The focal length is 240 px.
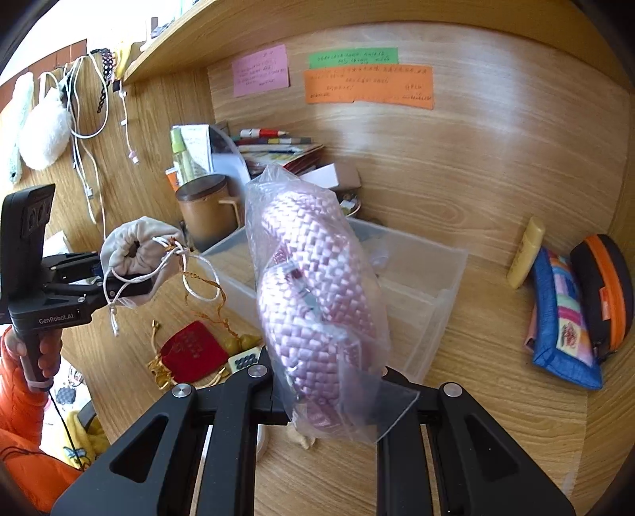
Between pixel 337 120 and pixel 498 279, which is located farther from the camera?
pixel 337 120

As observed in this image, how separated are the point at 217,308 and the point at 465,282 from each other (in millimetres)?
335

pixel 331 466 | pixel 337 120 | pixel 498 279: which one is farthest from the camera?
pixel 337 120

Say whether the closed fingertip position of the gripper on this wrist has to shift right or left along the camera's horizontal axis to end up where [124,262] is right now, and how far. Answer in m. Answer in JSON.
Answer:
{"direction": "left", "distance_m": 0.156}

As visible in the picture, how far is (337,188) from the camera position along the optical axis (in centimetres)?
34.4

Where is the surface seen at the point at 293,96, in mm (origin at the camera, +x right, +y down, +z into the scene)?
(-34, -289, 351)

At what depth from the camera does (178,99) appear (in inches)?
14.79

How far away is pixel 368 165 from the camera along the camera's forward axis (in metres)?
0.359

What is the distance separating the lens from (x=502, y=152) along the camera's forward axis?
224 mm

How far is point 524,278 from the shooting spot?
245 millimetres

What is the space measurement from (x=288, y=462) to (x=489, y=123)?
0.425m

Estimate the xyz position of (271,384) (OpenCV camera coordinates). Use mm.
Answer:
(-14, 41, 75)

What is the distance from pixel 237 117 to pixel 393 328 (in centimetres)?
49.5

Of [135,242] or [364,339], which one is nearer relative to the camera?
[364,339]

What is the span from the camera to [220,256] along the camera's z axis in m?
0.283

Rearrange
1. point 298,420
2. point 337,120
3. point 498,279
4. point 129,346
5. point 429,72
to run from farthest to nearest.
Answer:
point 337,120
point 498,279
point 129,346
point 429,72
point 298,420

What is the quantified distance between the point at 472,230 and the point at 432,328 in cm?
17.9

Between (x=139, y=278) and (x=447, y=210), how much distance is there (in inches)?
15.23

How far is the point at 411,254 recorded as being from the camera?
0.863 ft

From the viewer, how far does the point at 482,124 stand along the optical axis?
0.729 feet

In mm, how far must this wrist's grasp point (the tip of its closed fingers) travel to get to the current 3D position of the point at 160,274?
135

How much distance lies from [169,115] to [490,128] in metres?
0.565

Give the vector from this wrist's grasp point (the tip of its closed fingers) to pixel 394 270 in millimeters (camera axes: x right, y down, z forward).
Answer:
(99, -28, 161)

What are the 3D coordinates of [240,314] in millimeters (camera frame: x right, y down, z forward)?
(-87, 60, 280)

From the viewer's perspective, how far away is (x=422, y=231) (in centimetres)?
36.4

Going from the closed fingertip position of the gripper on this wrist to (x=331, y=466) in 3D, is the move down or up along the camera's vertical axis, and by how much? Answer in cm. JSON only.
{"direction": "down", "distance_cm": 12.6}

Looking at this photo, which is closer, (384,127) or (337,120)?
(384,127)
